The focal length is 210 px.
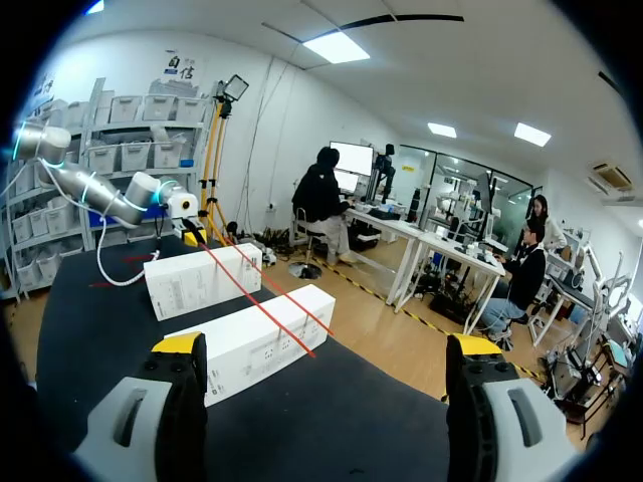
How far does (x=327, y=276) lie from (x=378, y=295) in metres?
0.583

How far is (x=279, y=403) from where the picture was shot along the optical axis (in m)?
0.251

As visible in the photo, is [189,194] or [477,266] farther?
[477,266]

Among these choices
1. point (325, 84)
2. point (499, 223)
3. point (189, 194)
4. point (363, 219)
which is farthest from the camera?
point (499, 223)

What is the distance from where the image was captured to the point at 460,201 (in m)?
2.348

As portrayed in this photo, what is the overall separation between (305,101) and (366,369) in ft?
11.282

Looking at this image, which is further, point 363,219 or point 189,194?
point 363,219

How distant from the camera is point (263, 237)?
107.89 inches

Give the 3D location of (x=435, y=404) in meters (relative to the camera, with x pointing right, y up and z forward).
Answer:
(0.197, -0.288, 0.266)

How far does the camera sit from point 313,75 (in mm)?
2584

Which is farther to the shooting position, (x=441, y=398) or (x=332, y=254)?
(x=332, y=254)

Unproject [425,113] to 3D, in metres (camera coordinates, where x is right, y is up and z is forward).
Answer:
(1.885, 2.521, 3.159)

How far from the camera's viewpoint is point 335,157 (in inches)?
72.86

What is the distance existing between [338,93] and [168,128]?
2956 millimetres

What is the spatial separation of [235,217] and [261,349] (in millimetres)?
2659

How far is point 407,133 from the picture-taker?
190.95 inches

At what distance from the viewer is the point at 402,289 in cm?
202.6

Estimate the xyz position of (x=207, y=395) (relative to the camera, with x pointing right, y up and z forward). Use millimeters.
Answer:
(-163, -204, 201)

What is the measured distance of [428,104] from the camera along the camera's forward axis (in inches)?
107.10

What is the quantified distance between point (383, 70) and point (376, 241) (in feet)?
8.991

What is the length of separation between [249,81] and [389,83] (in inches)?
79.76

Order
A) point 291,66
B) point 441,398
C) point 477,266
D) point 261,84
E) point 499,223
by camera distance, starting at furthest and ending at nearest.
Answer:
1. point 499,223
2. point 291,66
3. point 261,84
4. point 477,266
5. point 441,398

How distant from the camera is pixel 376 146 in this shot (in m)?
4.602
